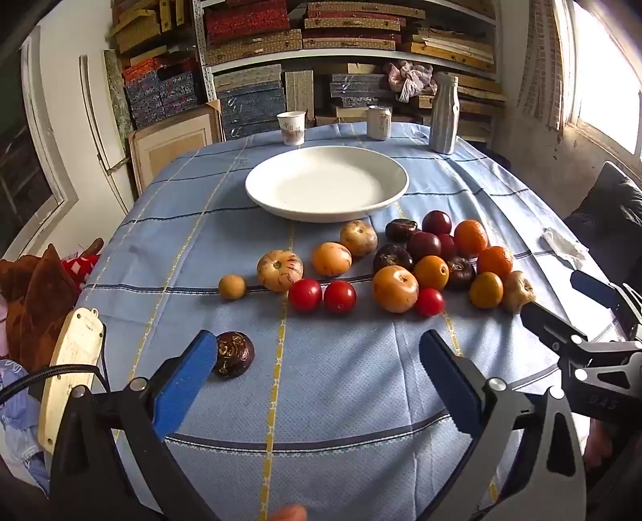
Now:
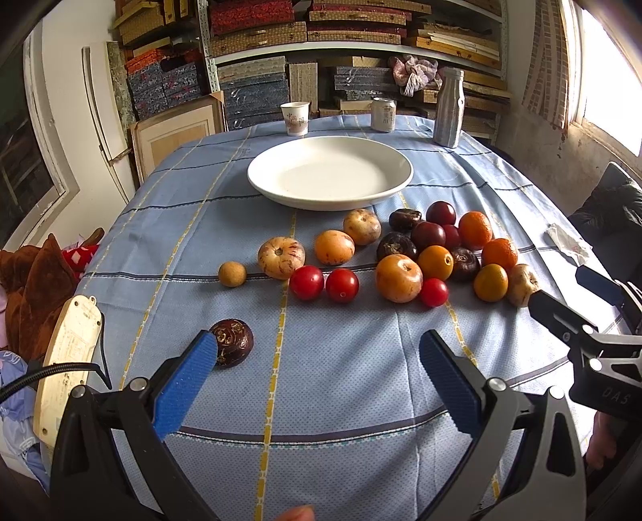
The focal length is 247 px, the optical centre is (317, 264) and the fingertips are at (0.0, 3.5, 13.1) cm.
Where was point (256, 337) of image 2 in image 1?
[257, 349]
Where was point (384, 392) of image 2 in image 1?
[382, 401]
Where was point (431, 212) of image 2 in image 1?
[427, 221]
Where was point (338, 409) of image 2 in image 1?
[338, 418]
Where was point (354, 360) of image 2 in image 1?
[352, 370]
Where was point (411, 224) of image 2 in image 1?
[407, 234]
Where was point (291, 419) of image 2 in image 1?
[292, 428]
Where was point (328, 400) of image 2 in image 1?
[327, 409]
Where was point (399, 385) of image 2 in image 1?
[397, 393]
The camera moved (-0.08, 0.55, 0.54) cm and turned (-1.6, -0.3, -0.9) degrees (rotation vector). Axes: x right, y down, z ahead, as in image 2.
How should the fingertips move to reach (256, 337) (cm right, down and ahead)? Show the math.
Match in image 1: (257, 349)
Lens distortion: small
Corrected for the turn = (257, 349) rotated by (1.6, 0.3, 0.9) degrees = (258, 340)
Disparity in y = 340 - 337 = 3 px, too small to triangulate
Estimated depth ≈ 20.2 cm
Right of the camera ≈ -5.2 cm
Down from the camera ≈ 6.3 cm
From the fingertips = (right, down, depth) - fingertips = (-5.2, 6.3, 20.2) - (0.0, 3.5, 13.1) = (-5.2, 2.8, 7.1) cm
Would the fingertips close on that exact spot? no
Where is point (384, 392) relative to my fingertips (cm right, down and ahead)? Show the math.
Match in image 1: (382, 401)
Lens distortion: too large to triangulate
Estimated depth ≈ 15.4 cm
Right of the camera ≈ 4.7 cm
Down from the camera ≈ 9.1 cm
From the fingertips = (right, down, depth) - fingertips = (4.7, 9.1, 15.4) - (0.0, 3.5, 13.1) = (4.7, 5.6, 2.3) cm
Would the fingertips close on that exact spot? no
